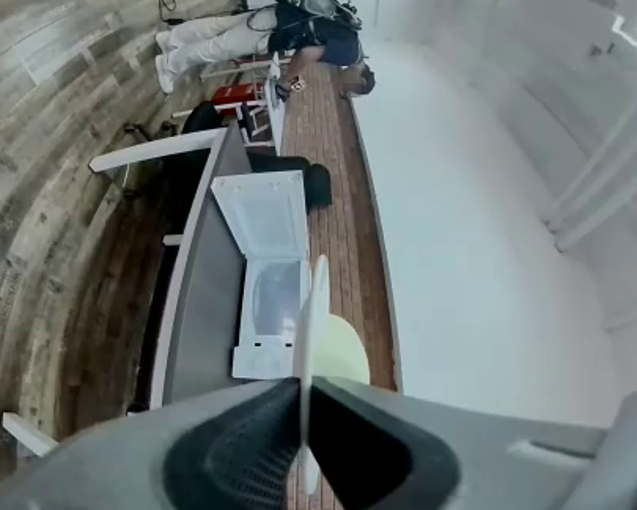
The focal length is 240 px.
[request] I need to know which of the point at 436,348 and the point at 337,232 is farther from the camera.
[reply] The point at 337,232
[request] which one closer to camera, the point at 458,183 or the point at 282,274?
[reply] The point at 282,274
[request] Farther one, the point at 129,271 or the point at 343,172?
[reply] The point at 343,172
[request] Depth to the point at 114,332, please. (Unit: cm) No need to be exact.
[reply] 93 centimetres
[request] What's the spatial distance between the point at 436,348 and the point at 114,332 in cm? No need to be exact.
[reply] 162 centimetres
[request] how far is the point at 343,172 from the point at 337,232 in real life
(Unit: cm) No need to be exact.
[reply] 57 centimetres
